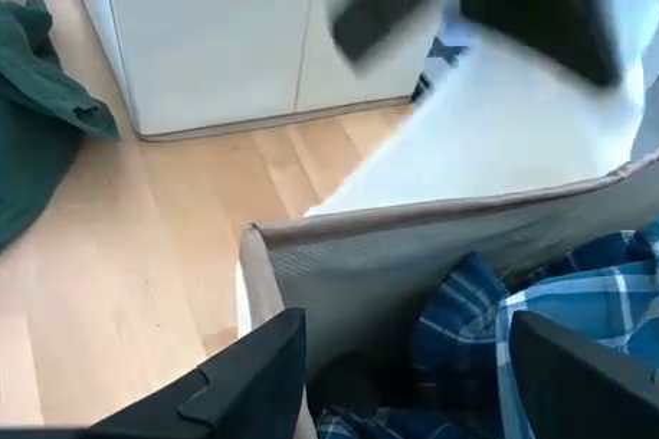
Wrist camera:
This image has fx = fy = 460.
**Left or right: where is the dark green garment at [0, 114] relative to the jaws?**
left

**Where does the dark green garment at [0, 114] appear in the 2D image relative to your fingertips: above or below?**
above

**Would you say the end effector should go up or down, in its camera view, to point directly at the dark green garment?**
up

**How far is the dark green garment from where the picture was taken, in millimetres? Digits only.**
345

